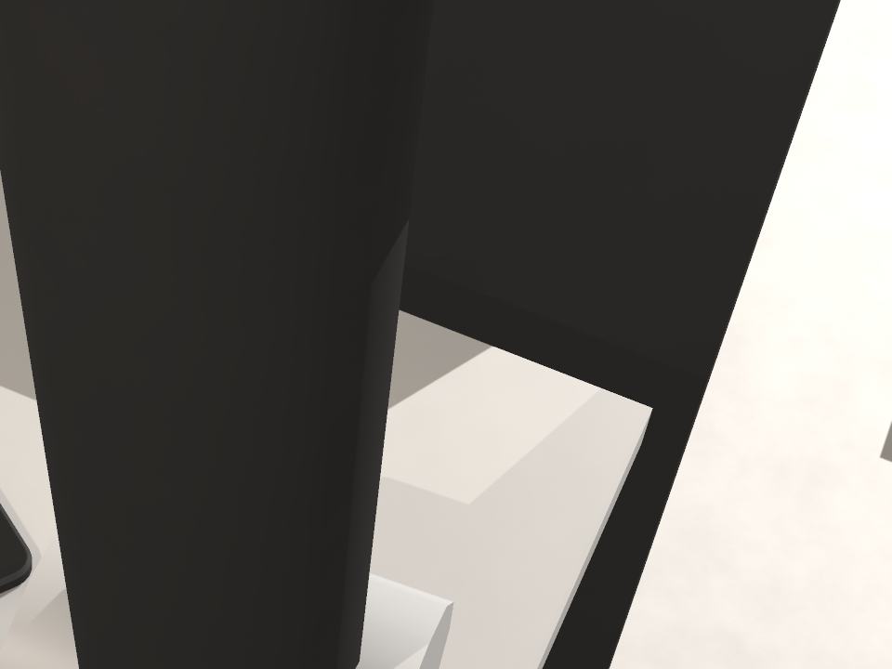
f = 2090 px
Question: How far from the camera would you say point (476, 635) is? In inches, please. Roughly is fine. Digits only.
Answer: 33

Question: What's the depth of point (137, 281) in this frame? In inches, please. Roughly is fine. Digits only.
Answer: 15

Question: Point (846, 210): less than 100 inches from camera? (yes/no)
Answer: yes

Question: Is it point (178, 16) or point (524, 163) that's farther from the camera?
Answer: point (524, 163)

